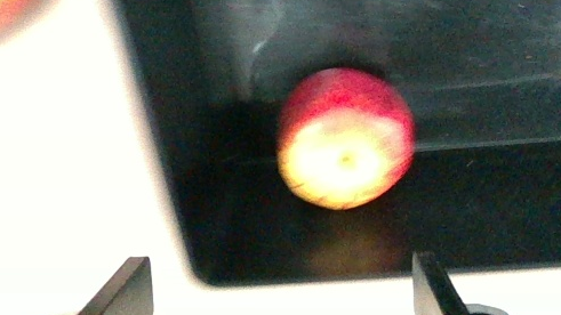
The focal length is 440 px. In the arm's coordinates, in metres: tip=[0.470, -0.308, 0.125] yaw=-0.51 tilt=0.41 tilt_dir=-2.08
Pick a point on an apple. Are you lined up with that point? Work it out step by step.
Apple: pixel (346, 123)
Going straight down, the gripper lands at: (292, 151)
Error right in the image ≈ 0.028 m
Error up in the image ≈ 0.014 m
Image right, in the arm's axes = (cos(yaw), sin(yaw)) = (cos(-0.51), sin(-0.51)) = (0.873, -0.488)
Image up, in the arm's axes = (-sin(yaw), cos(yaw)) = (0.488, 0.873)
Move = error right · image right + error up · image up = 0.028 · (0.873, -0.488) + 0.014 · (0.488, 0.873) = (0.031, -0.001) m
New position = tip + move = (0.470, -0.308) + (0.031, -0.001) = (0.501, -0.309) m
Distance to move = √(0.031² + (-0.001)²) = 0.031 m
Lined up (within 0.02 m)? 0.031 ≥ 0.02, so no
